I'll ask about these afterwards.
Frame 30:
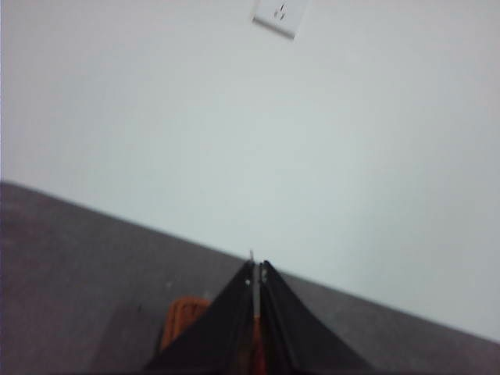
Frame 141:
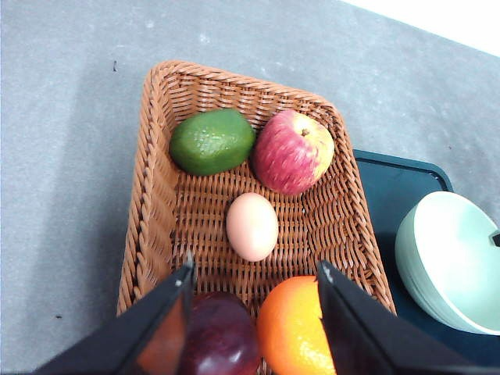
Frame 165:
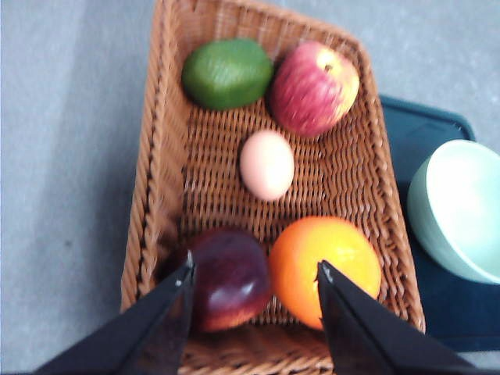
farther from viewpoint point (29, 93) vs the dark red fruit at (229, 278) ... point (29, 93)
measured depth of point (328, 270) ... 12 centimetres
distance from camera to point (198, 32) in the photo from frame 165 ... 31 centimetres
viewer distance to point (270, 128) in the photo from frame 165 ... 33 centimetres
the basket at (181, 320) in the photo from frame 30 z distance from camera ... 41 centimetres
